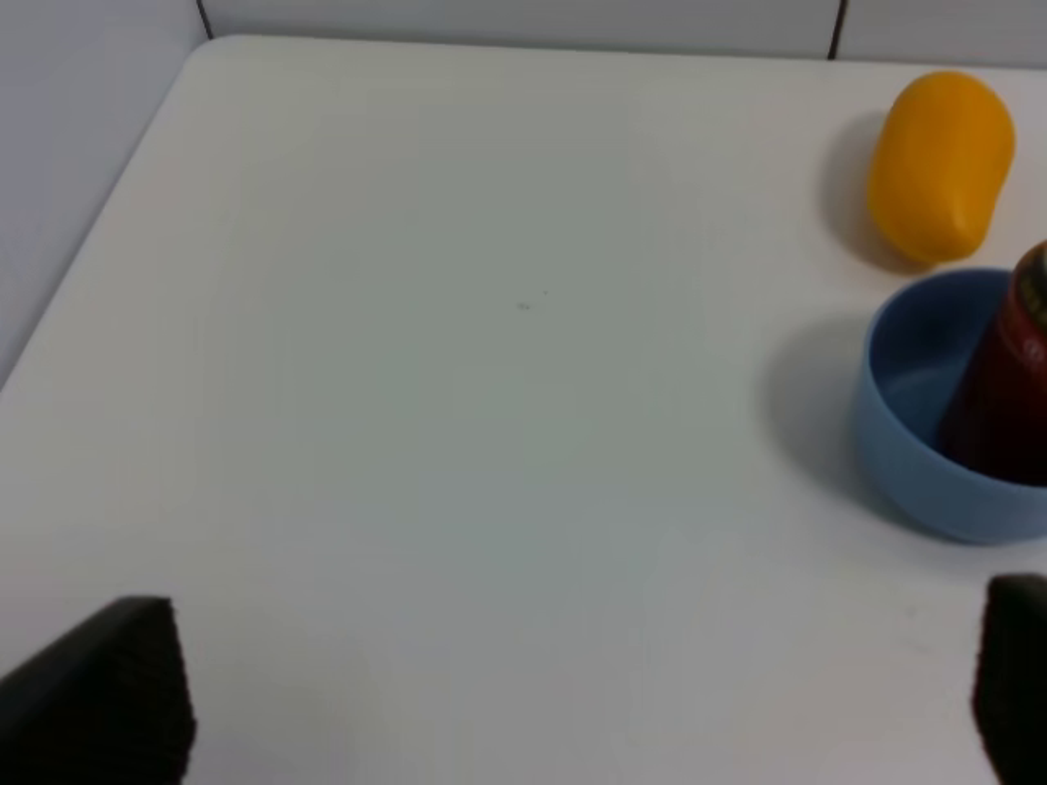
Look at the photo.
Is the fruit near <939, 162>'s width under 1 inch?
nope

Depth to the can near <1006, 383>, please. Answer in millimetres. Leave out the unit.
366

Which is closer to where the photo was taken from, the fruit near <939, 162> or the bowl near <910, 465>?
bowl

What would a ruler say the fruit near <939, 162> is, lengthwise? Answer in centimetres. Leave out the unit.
10.1

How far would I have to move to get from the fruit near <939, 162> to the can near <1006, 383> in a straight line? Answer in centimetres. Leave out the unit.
15.3

